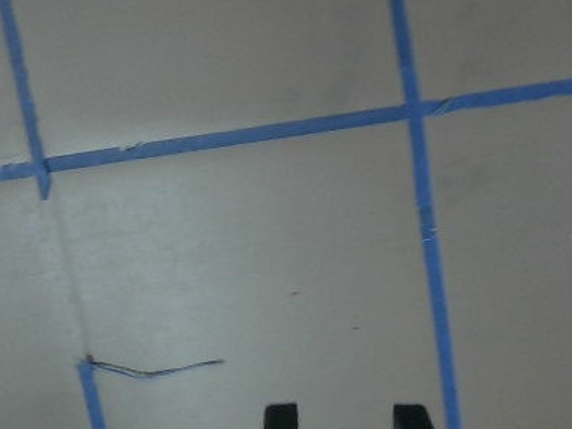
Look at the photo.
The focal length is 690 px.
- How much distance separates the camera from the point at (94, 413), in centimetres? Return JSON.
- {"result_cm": 49.3}
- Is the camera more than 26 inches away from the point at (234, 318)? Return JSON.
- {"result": false}
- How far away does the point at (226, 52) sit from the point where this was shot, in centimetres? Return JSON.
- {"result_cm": 43.5}
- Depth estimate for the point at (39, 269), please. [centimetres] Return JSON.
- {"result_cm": 47.3}
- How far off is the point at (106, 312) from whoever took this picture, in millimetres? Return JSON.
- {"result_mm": 477}
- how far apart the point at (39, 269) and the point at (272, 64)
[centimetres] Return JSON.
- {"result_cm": 21.0}
